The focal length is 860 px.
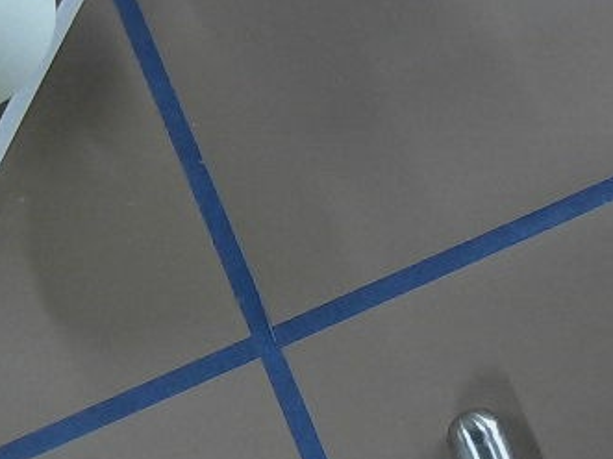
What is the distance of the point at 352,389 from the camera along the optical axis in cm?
36.8

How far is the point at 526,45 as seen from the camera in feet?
1.241

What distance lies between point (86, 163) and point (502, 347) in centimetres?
19.9

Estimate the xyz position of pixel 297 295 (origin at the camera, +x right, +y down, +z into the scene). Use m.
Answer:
(-0.004, 0.028, 0.376)

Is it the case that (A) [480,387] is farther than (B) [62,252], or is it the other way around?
(B) [62,252]

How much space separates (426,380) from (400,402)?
0.048 ft

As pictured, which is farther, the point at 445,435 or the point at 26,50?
the point at 445,435

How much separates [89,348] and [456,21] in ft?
0.706

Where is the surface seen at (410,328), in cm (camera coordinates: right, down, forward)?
(4.5, 4.3, 36.9)

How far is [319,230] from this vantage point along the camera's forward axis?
378mm

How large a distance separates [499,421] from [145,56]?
0.222m

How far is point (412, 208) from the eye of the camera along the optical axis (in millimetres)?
375

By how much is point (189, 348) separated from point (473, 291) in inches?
4.88

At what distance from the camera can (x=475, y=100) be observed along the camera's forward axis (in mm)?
378

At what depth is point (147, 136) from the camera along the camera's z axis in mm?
391

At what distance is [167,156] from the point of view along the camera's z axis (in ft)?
1.276

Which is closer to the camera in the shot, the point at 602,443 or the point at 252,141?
the point at 602,443

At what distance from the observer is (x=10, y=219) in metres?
0.393

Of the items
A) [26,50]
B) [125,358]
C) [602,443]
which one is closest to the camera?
[26,50]

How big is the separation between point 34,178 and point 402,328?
0.174 meters

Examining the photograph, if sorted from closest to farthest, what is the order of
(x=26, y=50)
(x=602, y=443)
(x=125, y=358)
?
(x=26, y=50), (x=602, y=443), (x=125, y=358)

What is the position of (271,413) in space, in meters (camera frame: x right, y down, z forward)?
(-0.015, 0.078, 0.371)

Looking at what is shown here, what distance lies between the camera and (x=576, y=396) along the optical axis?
35.8 cm
